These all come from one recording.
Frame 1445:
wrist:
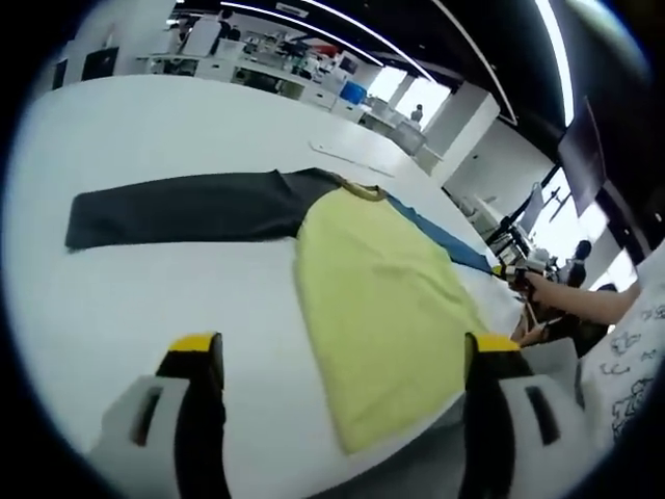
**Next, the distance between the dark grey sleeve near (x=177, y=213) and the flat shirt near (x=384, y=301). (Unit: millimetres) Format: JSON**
{"estimate_mm": 274}

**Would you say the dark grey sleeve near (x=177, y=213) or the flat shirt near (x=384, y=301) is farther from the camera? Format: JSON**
{"estimate": "flat shirt"}

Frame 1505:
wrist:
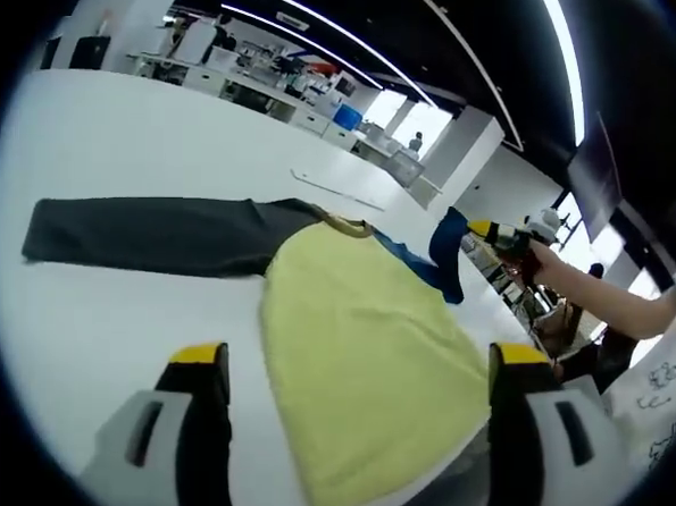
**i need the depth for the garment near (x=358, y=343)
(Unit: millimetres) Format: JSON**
{"estimate_mm": 251}

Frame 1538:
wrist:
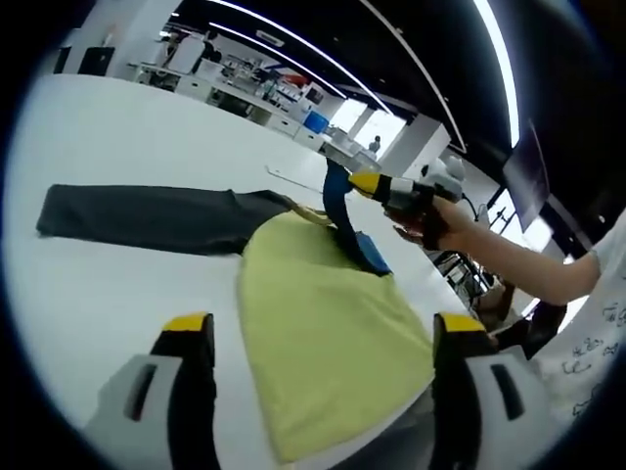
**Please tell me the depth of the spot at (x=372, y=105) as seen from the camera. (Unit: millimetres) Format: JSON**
{"estimate_mm": 6024}

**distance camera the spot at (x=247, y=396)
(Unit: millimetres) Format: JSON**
{"estimate_mm": 124}

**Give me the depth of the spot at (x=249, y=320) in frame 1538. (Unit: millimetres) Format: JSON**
{"estimate_mm": 188}

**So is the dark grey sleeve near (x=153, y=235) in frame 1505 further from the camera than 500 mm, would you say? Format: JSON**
{"estimate": false}

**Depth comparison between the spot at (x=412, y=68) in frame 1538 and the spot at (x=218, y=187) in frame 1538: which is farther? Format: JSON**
{"estimate": "spot at (x=412, y=68) in frame 1538"}

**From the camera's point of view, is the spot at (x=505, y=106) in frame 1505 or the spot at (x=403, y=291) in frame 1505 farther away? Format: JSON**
{"estimate": "spot at (x=505, y=106) in frame 1505"}

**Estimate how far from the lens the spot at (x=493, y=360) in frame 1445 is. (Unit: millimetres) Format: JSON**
{"estimate_mm": 69}

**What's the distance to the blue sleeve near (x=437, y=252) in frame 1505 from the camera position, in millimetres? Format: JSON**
{"estimate_mm": 473}

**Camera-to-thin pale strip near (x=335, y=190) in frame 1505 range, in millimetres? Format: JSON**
{"estimate_mm": 603}

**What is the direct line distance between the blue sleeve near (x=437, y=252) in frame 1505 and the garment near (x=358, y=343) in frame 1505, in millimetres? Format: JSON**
{"estimate_mm": 308}

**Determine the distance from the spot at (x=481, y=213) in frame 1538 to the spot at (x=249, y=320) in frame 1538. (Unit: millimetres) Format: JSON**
{"estimate_mm": 1066}

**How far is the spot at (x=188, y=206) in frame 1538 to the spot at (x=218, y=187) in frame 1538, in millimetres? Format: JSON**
{"estimate_mm": 96}

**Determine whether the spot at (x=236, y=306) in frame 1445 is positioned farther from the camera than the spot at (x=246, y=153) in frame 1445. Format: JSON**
{"estimate": false}

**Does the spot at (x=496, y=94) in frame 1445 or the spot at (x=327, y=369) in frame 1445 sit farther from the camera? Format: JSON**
{"estimate": "spot at (x=496, y=94) in frame 1445"}

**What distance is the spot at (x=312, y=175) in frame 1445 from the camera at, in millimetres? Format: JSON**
{"estimate_mm": 395}

